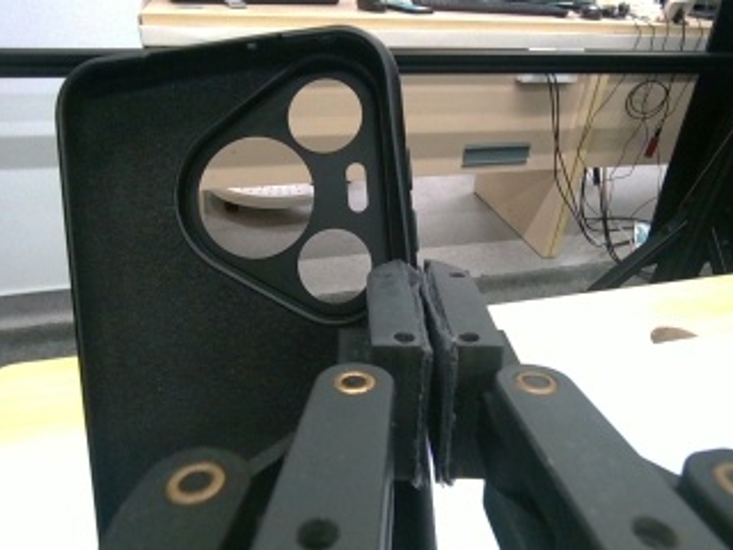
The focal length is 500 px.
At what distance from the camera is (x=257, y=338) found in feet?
0.510

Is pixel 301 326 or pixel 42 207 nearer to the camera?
pixel 301 326

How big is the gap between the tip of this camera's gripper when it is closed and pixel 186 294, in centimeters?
7.8

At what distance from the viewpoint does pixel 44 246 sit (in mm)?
1250

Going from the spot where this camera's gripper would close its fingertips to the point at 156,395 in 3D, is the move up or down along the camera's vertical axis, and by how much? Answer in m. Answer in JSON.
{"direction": "down", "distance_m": 0.030}

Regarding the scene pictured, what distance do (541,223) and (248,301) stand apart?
1.718 m

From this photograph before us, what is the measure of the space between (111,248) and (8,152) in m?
1.239

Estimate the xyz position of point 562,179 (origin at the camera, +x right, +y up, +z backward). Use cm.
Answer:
(62.6, 30.4, -158.6)

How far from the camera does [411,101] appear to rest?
132.3 centimetres

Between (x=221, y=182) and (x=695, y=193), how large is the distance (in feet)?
4.151

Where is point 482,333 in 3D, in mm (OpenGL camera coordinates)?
(19, -10, -83)

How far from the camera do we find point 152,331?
15.6 centimetres

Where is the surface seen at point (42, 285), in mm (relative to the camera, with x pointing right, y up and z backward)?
(-863, -27, -1312)

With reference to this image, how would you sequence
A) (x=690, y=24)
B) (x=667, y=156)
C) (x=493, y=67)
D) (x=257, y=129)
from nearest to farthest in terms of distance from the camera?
(x=257, y=129) → (x=493, y=67) → (x=690, y=24) → (x=667, y=156)

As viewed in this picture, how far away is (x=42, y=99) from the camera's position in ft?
3.548

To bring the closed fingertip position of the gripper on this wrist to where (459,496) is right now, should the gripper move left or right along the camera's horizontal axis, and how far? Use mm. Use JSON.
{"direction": "right", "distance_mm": 42}

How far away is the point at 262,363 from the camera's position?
0.506 ft

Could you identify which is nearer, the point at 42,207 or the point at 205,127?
the point at 205,127

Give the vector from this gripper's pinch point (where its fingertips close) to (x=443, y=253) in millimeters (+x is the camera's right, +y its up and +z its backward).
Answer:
(261, 84, -1645)

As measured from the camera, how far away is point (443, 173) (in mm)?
1485

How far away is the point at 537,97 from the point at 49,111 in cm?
122.9

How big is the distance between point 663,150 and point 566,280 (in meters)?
0.523

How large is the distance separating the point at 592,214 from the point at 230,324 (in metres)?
1.757

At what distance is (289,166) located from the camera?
1.360 m

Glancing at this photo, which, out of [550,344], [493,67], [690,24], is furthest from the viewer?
[690,24]

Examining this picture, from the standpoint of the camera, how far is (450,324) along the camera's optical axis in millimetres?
86
